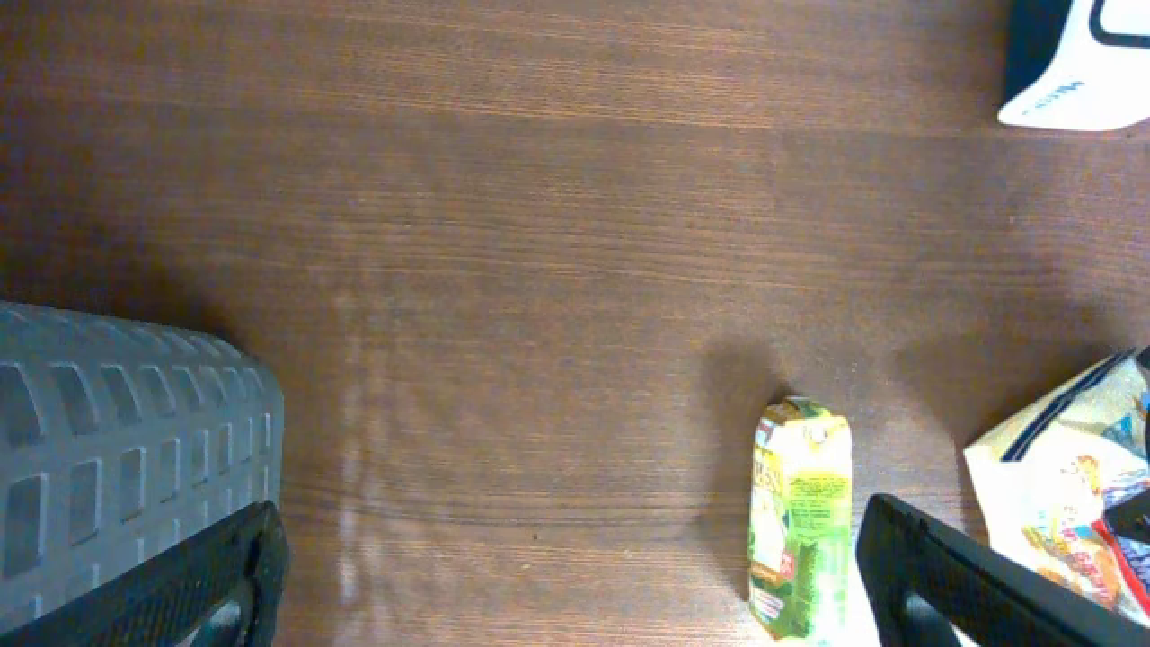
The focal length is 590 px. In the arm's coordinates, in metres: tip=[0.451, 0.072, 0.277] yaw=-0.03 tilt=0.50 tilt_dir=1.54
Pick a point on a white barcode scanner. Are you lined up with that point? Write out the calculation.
White barcode scanner: pixel (1080, 38)
Going straight down, the gripper lands at: (574, 396)
Gap right in the image ≈ 0.281 m
Gap up in the image ≈ 0.206 m
Image right, in the arm's axes = (cos(yaw), sin(yaw)) = (cos(-0.03), sin(-0.03)) = (1.000, -0.030)
Image up, in the arm's axes = (-sin(yaw), cos(yaw)) = (0.030, 1.000)
Move = gap right · image right + gap up · image up = 0.281 · (1.000, -0.030) + 0.206 · (0.030, 1.000) = (0.287, 0.198) m
Goal = tip + move = (0.451, 0.072) + (0.287, 0.198) = (0.738, 0.270) m
Distance to move = √(0.287² + 0.198²) = 0.349 m
Lined up (within 0.02 m)? 0.349 ≥ 0.02, so no
